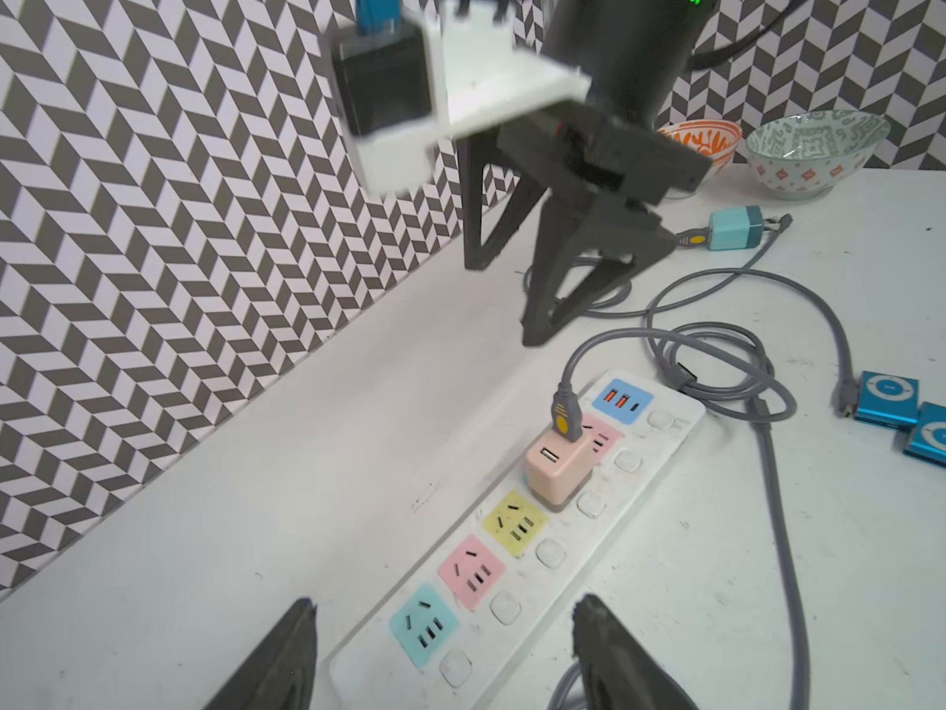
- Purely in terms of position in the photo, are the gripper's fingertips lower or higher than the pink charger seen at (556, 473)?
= lower
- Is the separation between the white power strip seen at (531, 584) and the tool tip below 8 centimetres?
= nope
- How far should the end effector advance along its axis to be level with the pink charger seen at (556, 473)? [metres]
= 0.145
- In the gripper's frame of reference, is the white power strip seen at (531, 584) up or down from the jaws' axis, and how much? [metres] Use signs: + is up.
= -0.141
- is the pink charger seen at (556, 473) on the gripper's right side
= yep
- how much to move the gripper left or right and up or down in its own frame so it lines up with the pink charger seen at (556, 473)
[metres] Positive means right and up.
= 0.084, -0.079
